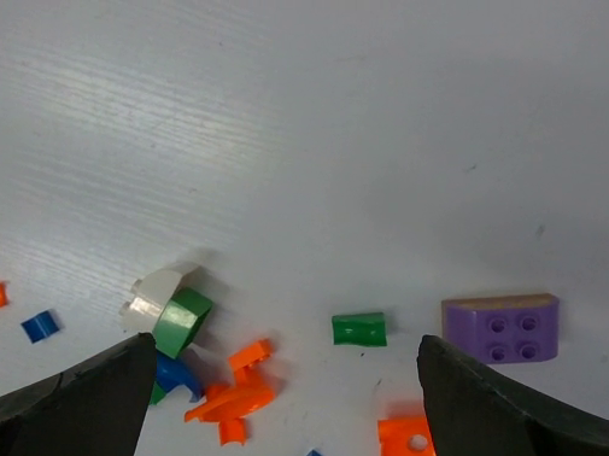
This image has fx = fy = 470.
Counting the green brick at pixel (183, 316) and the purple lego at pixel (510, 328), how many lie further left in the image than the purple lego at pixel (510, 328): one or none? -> One.
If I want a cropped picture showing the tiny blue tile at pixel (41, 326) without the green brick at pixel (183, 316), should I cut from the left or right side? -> Right.
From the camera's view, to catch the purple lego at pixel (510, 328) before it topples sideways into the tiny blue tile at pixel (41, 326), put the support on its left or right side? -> Left.
